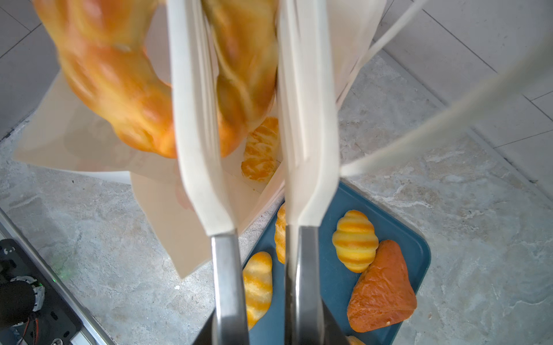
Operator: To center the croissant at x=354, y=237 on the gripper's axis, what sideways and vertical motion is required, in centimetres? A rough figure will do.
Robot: 14 centimetres right; 12 centimetres down
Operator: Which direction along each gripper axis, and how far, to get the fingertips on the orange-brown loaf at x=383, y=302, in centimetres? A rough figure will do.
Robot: 18 centimetres right; 19 centimetres down; 13 centimetres forward
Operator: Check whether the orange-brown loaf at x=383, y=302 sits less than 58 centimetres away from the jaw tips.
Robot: yes
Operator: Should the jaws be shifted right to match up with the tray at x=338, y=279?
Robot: yes
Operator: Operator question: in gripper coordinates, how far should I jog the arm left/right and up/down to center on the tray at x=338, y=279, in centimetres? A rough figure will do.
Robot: 13 centimetres right; 20 centimetres down
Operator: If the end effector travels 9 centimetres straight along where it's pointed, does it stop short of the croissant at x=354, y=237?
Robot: yes
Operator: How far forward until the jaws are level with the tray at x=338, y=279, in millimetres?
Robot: roughly 171 millimetres
